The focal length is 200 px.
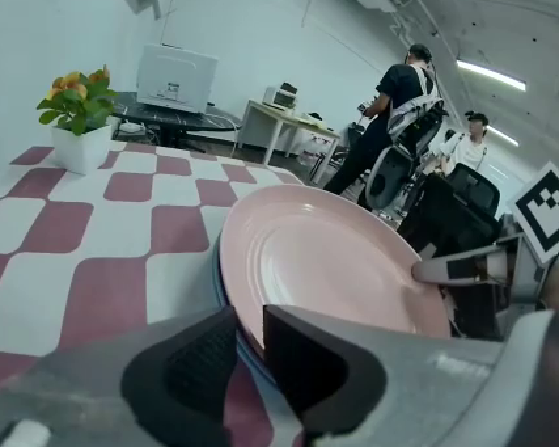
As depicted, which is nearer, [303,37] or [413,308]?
[413,308]

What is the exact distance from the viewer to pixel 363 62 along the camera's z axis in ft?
8.834

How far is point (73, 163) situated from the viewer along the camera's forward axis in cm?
17.0

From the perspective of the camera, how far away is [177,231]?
8.03 inches

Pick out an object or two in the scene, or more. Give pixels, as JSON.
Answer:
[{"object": "blue plate", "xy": [219, 272]}]

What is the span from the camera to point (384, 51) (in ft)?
8.800

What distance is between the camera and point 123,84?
3.141 ft

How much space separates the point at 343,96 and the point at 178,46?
2.698 meters

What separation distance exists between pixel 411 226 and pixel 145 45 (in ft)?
5.663

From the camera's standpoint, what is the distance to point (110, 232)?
0.157 metres

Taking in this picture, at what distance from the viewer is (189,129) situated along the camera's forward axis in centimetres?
59.5

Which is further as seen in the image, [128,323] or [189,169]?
[189,169]

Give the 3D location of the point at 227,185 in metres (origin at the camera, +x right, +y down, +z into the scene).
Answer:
(-0.091, -0.067, 0.334)

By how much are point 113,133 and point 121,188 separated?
1.523 meters

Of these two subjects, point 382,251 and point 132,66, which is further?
point 132,66

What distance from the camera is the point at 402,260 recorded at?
9.19 inches

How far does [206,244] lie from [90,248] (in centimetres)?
11.9

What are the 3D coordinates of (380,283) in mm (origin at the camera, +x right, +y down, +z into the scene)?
(97, 58, 181)
